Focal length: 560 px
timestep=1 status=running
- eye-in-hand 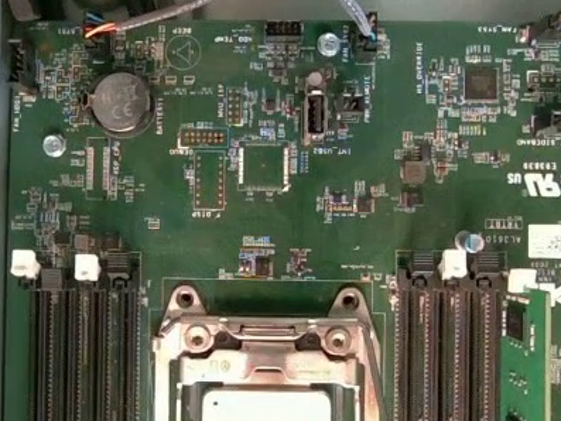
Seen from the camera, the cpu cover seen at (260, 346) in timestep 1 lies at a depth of 18cm.
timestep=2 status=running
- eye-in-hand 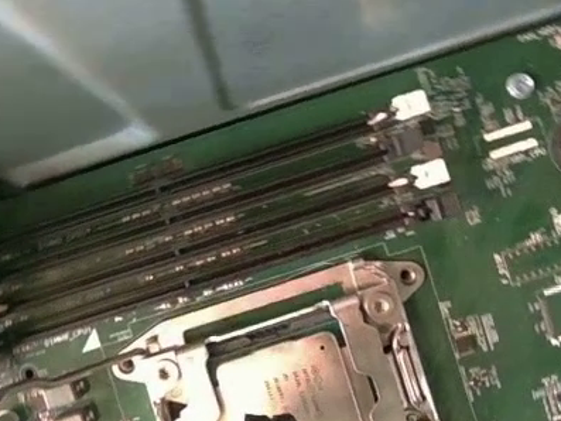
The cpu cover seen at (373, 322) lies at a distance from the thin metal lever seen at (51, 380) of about 10cm.
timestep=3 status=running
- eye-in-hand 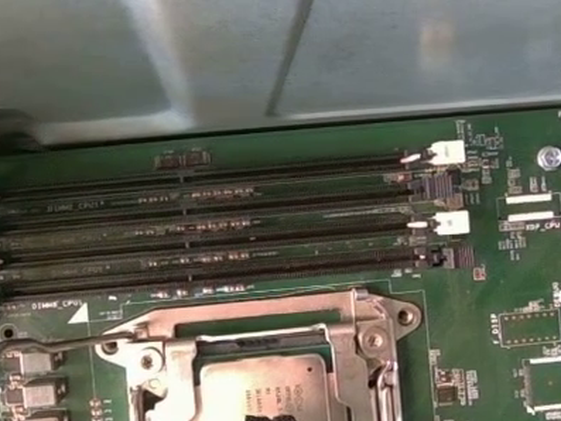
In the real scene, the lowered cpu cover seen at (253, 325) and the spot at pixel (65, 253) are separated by 6cm, point to point.
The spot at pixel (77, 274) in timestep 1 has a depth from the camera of 17cm.
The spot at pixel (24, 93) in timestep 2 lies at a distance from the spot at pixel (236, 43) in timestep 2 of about 4cm.
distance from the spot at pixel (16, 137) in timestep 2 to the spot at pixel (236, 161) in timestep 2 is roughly 7cm
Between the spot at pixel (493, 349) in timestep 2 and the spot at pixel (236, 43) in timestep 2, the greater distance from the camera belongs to the spot at pixel (493, 349) in timestep 2.
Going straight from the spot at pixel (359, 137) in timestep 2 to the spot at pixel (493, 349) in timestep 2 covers 8cm.
